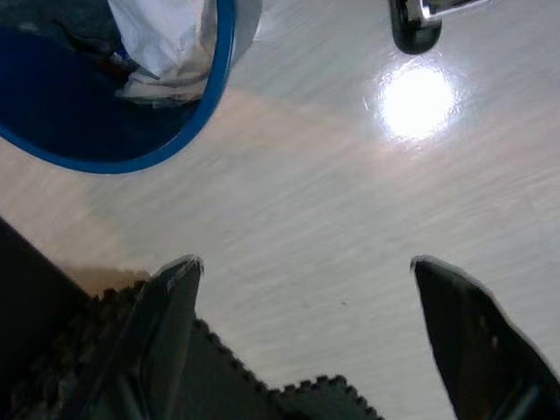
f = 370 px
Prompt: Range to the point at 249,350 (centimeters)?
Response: About 77.8 cm.

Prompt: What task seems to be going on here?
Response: It isn't clear, but the open, empty gripper may be picking things up or putting them in the bin-like container.

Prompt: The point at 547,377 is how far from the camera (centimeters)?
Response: Close to 6.5 cm.

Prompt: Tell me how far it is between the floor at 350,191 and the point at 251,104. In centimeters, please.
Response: That's roughly 20.6 cm.

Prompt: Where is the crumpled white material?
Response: Inside the blue-rimmed container

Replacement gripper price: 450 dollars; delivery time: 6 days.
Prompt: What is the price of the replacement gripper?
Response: The replacement gripper costs 450 dollars.

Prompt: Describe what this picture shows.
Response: A gripper's dark fingers are over a pale, shiny surface with a blue-rimmed container holding crumpled material, a dark mat with a jagged edge, and part of a black and metallic object at the top.

